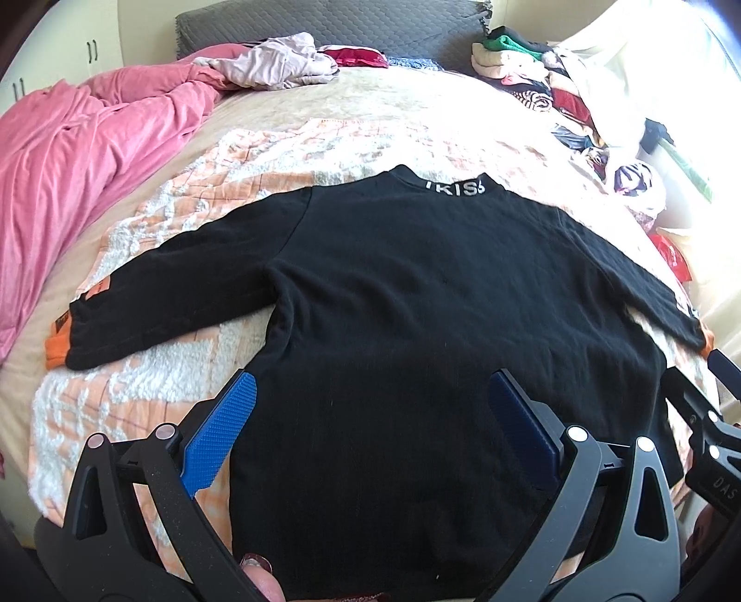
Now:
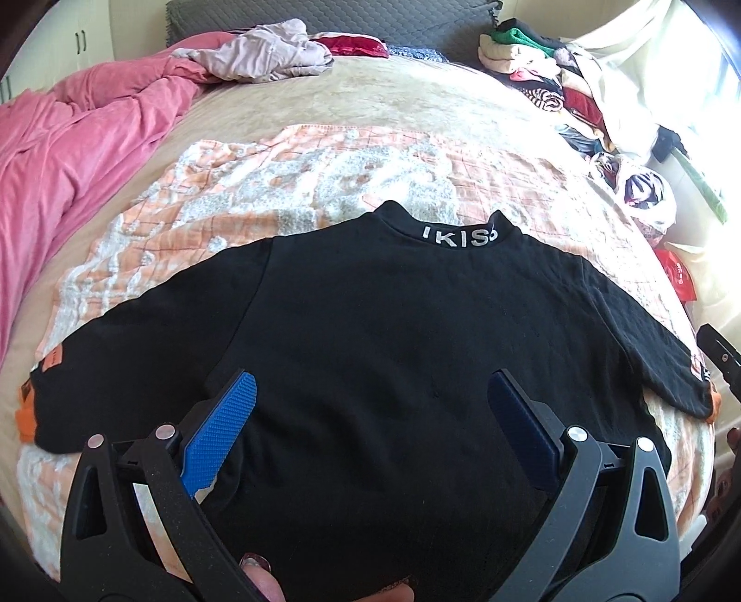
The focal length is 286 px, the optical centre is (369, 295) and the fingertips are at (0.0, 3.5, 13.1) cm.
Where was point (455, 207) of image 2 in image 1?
[451, 174]
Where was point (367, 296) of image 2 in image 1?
[387, 220]
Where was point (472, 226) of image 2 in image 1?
[463, 181]
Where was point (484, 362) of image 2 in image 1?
[481, 266]
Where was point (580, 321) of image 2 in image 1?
[560, 250]
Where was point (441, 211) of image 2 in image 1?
[439, 175]
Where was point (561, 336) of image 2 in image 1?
[544, 258]
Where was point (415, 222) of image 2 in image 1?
[420, 179]
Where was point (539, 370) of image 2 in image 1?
[528, 280]
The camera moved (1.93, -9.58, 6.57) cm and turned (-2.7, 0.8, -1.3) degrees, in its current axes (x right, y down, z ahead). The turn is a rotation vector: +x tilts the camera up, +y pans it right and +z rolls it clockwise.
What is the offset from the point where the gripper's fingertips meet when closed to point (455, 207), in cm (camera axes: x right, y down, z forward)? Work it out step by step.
Same point in image 1: (451, 174)
Lens distortion: too large to triangulate
Depth by eye ≈ 32.5 cm
Right of the camera ≈ 10.5 cm
Down from the camera ≈ -10.6 cm
Offset = (right, down, depth) - fingertips = (10.5, -10.6, 32.5) - (0.0, 3.5, 13.1) = (10.5, -14.1, 19.4) cm
Would closing now pinch that exact spot? no
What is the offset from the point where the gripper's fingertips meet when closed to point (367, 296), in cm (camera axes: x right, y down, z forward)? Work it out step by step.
Same point in image 1: (387, 220)
Lens distortion: small
Corrected for the turn = (387, 220) rotated by (2.7, -0.8, 1.3) degrees = (385, 206)
Disparity in y = 206 - 296 = -90 px
Pixels from centre = 206 - 295 = -89 px
Depth = (focal length × move down - pixels from centre × move ahead) / disparity = (286 × (-9.58) - (-89) × 6.57) / (-90) = (-2739.88 - (-584.73)) / (-90) = -2155.15 / (-90) = 23.9 cm
Right of the camera = (x - centre x) × depth / focal length = (367 - 369) × 23.9 / 286 = -0.2 cm
Down from the camera = (y - centre y) × depth / focal length = (296 - 295) × 23.9 / 286 = 0.1 cm
Offset = (right, down, depth) - fingertips = (-0.2, 0.1, 23.9) - (0.0, 3.5, 13.1) = (-0.2, -3.4, 10.8) cm
Would closing now pinch that exact spot? no
